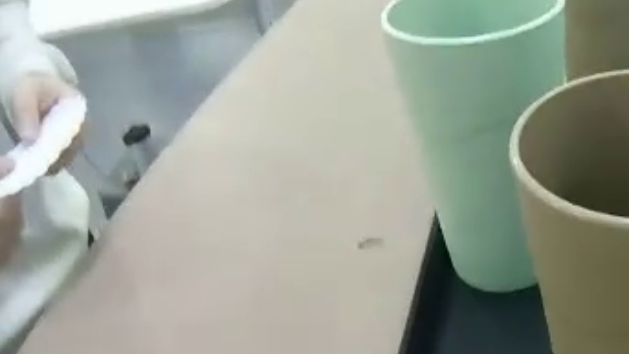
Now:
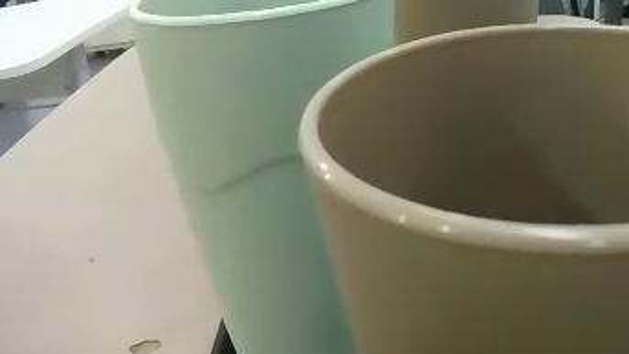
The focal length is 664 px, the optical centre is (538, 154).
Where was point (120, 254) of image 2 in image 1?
[338, 171]
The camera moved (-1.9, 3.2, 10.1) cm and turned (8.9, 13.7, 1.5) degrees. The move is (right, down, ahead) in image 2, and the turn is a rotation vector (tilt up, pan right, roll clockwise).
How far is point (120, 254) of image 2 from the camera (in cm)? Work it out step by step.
In image 1: (338, 171)
Lens distortion: too large to triangulate
Estimated depth ~ 32.6 cm
